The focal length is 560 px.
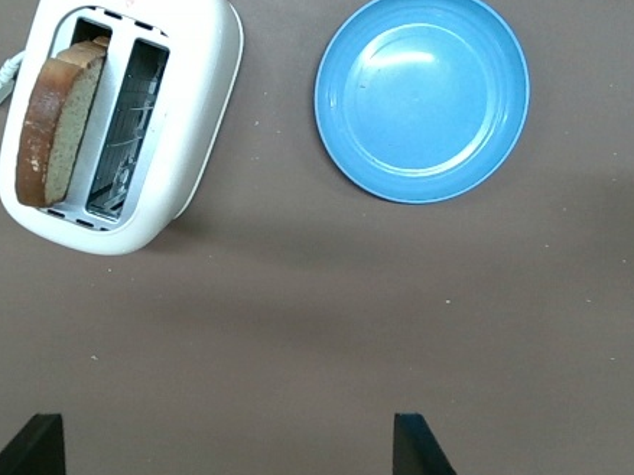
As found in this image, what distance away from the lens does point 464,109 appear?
544 millimetres

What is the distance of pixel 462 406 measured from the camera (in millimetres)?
631

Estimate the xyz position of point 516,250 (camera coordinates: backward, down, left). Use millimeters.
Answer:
(-592, 13, -202)

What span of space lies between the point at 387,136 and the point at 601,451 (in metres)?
0.43

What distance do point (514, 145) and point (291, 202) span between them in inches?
8.62

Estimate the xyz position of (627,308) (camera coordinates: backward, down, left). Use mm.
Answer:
(-616, 73, -322)

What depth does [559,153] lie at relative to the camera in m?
0.57

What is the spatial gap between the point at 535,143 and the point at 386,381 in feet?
0.95

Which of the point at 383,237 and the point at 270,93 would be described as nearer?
the point at 270,93

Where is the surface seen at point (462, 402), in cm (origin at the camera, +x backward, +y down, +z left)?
(-62.9, 17.8, -15.6)

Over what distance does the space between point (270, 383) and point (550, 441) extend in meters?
0.32

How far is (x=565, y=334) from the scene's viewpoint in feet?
2.03

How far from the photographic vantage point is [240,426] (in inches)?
24.38

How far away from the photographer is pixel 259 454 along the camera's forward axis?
629 mm

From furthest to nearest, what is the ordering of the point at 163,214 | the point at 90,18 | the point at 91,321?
1. the point at 91,321
2. the point at 163,214
3. the point at 90,18

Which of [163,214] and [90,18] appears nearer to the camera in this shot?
[90,18]

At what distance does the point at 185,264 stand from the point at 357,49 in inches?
10.72

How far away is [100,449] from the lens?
616 mm

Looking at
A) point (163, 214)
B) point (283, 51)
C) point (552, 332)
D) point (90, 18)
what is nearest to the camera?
point (90, 18)

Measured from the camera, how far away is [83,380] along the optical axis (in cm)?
59.4

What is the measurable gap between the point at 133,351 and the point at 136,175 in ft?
0.88

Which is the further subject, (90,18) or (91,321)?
(91,321)

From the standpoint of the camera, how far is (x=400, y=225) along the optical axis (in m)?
0.58
